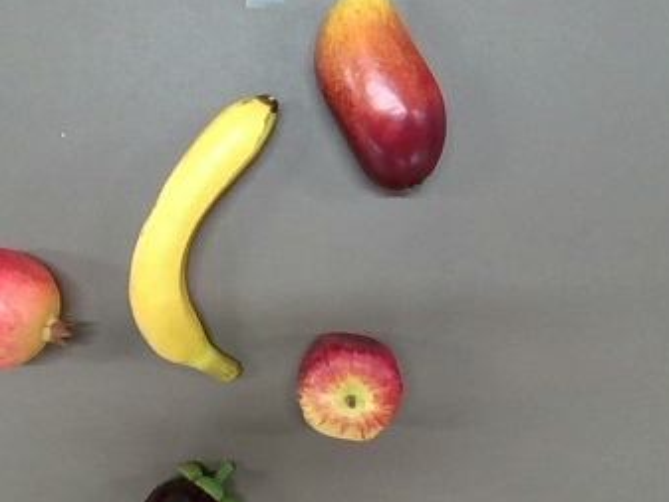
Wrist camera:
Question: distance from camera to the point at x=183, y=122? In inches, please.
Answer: 20.1 in.

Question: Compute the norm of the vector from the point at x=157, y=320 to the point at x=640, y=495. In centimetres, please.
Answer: 37.1 cm.

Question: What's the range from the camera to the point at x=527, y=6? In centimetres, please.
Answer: 51.0 cm.

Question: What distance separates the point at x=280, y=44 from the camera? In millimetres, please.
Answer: 506 mm.

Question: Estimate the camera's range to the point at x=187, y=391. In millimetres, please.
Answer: 537 mm.

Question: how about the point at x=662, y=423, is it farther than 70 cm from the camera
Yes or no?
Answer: No.

